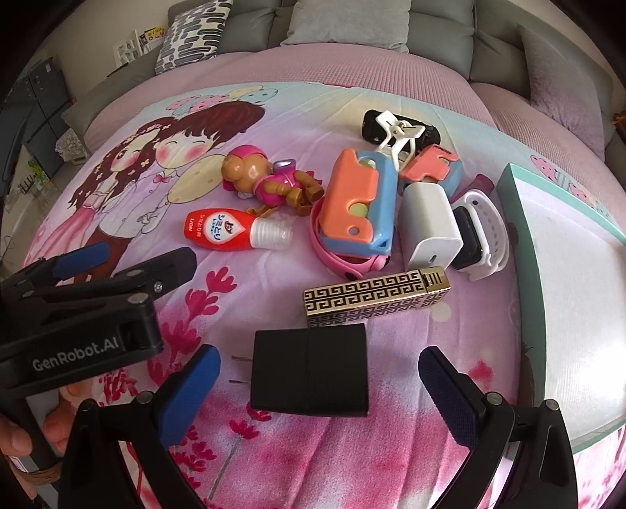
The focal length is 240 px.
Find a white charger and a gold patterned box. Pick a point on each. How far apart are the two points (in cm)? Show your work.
White charger: pixel (431, 239), depth ≈ 10.9 cm
Gold patterned box: pixel (353, 301), depth ≈ 11.6 cm
Offset across the image ≈ 5.0 cm
Depth offset = 11.6 − 10.9 = 0.7 cm
Straight-line distance = √(offset across the image² + depth offset²) = √(5.0² + 0.7²) = 5.0 cm
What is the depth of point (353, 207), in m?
0.125
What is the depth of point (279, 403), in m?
0.090
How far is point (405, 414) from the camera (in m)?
0.102
